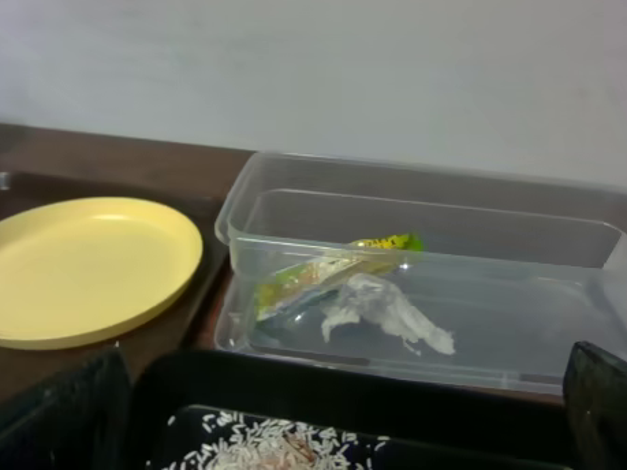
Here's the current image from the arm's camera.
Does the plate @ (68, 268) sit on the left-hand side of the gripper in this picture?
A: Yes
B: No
A
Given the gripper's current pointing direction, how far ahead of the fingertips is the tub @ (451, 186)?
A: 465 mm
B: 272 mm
B
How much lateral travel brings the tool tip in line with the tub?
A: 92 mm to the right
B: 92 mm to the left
A
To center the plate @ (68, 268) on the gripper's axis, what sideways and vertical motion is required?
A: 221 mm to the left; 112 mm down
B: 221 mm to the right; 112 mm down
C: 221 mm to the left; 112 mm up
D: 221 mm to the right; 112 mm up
A
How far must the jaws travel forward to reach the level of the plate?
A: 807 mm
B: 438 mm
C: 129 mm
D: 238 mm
D
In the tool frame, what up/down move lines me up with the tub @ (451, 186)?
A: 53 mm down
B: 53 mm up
A
